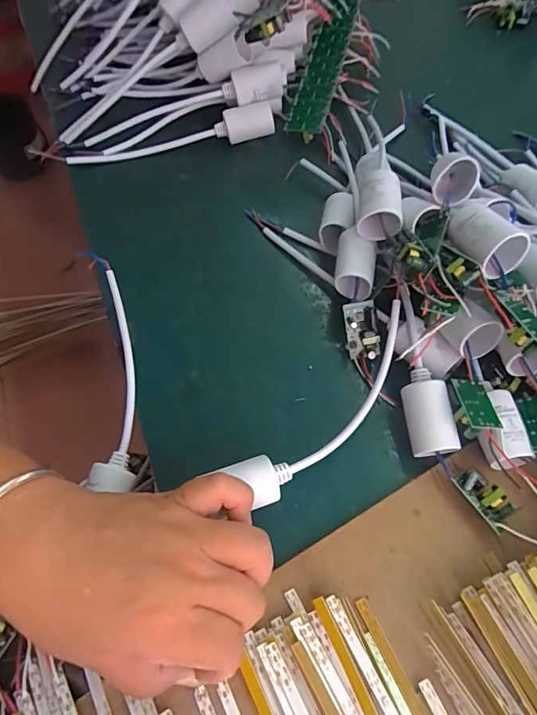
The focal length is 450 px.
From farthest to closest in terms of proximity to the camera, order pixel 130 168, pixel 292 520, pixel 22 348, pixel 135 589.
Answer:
pixel 22 348
pixel 130 168
pixel 292 520
pixel 135 589

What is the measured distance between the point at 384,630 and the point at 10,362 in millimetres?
1202

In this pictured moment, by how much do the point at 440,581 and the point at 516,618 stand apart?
39 millimetres

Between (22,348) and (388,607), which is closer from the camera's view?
(388,607)

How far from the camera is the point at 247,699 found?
0.209m

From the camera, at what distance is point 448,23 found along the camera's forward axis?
539mm

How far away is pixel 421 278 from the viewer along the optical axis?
10.79 inches

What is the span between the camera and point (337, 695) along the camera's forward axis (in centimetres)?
20.0

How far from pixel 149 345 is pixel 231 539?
6.28 inches

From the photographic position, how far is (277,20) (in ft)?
1.223

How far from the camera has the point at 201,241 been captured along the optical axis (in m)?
0.375

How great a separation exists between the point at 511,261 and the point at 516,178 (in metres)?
0.144

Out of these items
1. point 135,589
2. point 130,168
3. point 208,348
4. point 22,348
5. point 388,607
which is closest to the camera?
point 135,589

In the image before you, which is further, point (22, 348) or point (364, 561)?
point (22, 348)

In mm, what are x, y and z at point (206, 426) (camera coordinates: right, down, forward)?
(-41, 46, 294)

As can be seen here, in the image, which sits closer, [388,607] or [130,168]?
[388,607]

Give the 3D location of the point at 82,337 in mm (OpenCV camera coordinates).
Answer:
(-466, -42, 1165)

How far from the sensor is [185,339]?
1.066 ft

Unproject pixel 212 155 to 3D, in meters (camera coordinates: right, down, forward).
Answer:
(-0.051, -0.185, 0.439)

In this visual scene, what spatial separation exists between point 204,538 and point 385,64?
1.636 ft

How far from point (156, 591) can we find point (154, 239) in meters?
0.279

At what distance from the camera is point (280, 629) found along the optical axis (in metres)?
0.223

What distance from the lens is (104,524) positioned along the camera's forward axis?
0.662 feet
